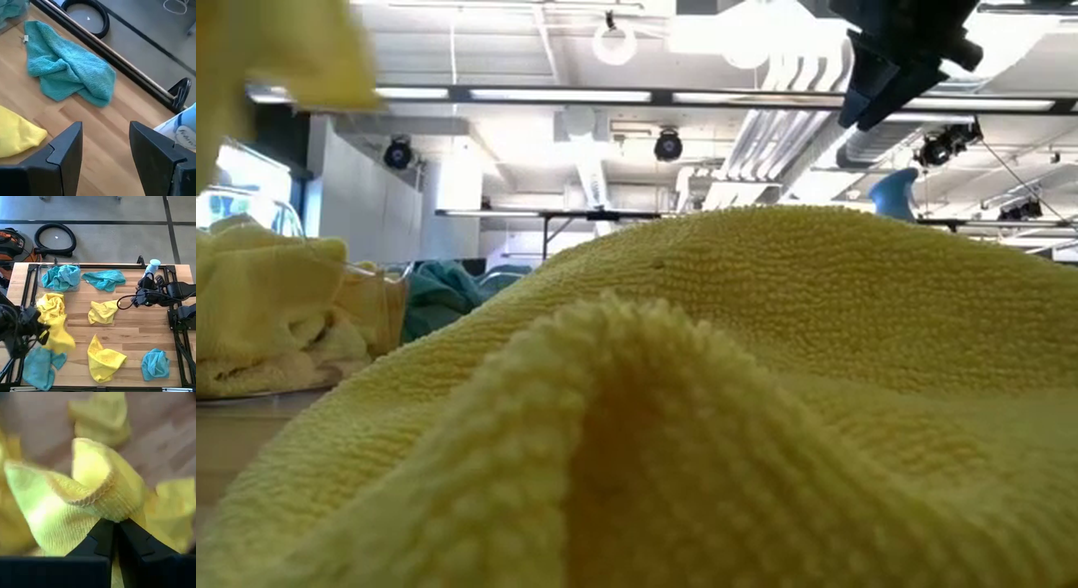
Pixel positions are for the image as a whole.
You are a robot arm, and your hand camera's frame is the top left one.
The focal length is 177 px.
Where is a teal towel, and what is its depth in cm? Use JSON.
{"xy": [70, 65], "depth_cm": 38.8}
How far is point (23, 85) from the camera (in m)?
0.372
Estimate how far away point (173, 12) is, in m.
2.206
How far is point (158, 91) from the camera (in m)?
0.432
